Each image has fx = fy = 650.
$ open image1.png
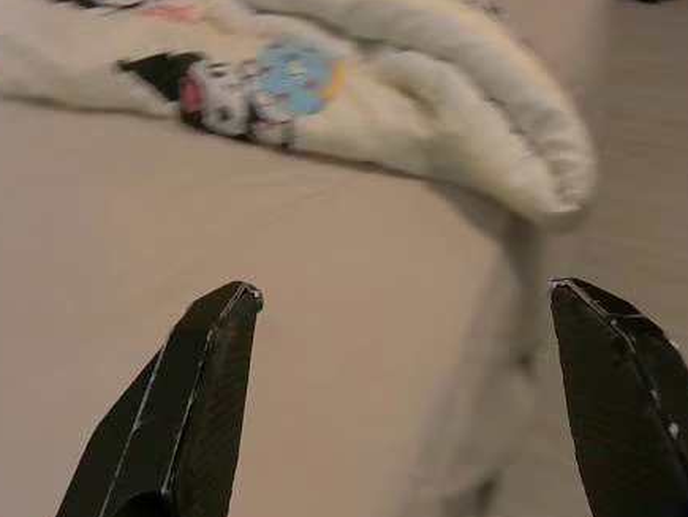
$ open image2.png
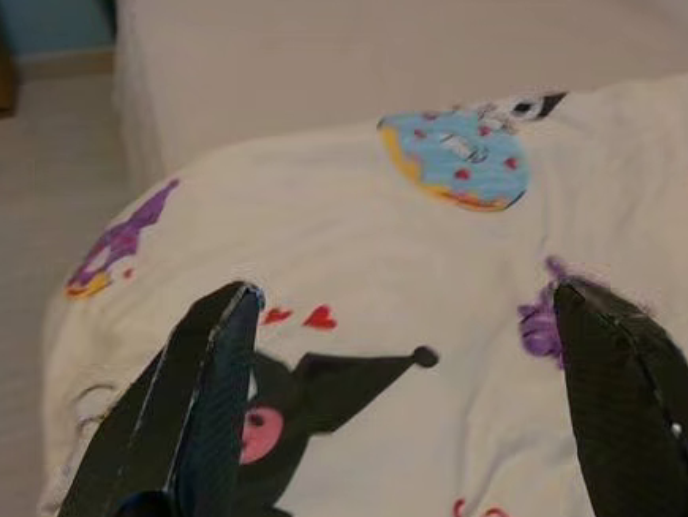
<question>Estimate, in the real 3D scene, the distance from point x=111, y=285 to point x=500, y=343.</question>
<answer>30.5 centimetres.</answer>
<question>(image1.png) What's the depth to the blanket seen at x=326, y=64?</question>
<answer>75.7 centimetres.</answer>
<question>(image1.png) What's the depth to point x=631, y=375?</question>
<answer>8.3 centimetres.</answer>
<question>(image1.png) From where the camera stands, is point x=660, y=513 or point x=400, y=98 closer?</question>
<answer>Point x=660, y=513.</answer>
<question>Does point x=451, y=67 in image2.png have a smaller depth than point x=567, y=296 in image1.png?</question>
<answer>Nope.</answer>
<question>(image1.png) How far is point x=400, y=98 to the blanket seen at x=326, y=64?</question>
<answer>12.7 centimetres.</answer>
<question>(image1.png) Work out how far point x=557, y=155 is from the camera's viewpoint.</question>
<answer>57.1 centimetres.</answer>
